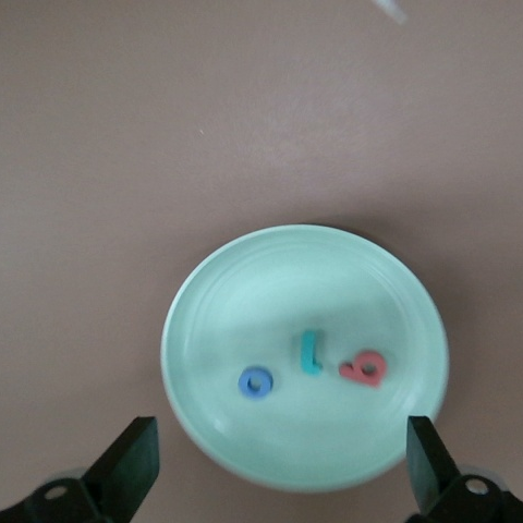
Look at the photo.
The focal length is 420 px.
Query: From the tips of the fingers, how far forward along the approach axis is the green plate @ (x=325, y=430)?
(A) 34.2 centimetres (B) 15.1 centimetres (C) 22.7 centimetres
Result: (B) 15.1 centimetres
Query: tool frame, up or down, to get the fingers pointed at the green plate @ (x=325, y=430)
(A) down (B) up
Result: (A) down
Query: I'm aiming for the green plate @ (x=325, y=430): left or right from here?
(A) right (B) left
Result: (A) right
